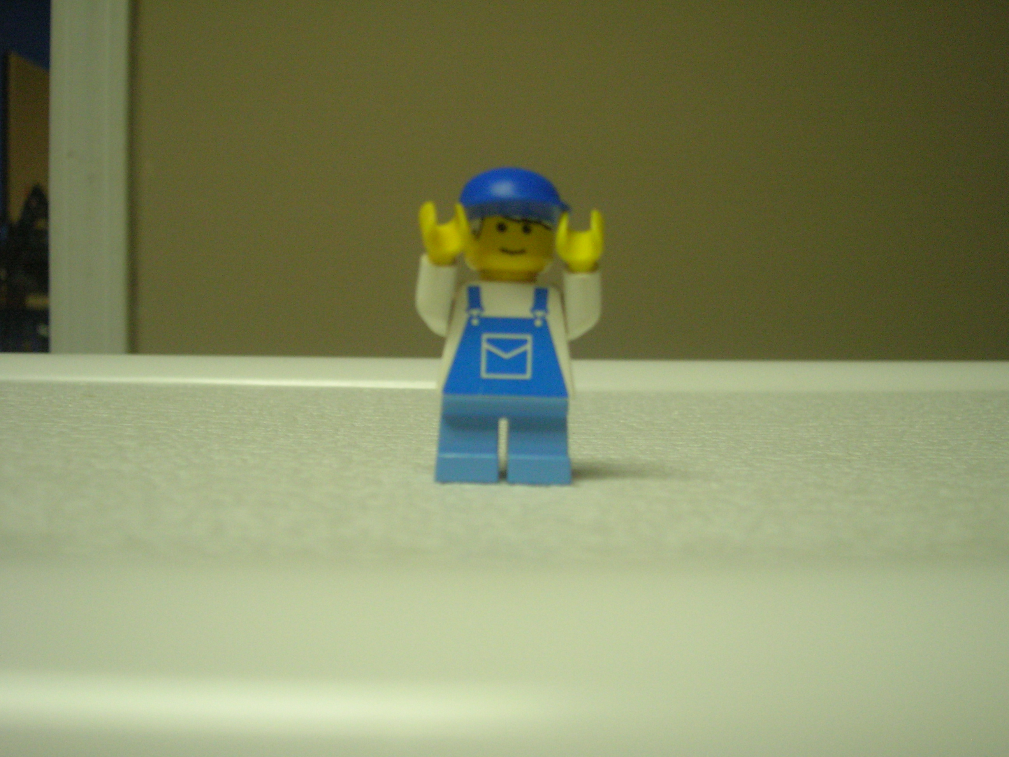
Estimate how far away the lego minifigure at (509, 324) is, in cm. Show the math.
Edge pixels: (507, 167), (495, 481)
Physical size: about 3.7 cm
Apparent size = sqrt((507 - 495)^2 + (481 - 167)^2) = 314 px
Focal length: about 1110 px
Distance = focal length * physical size / apparent size = 1110 * 3.7 / 314 = 13.1 cm
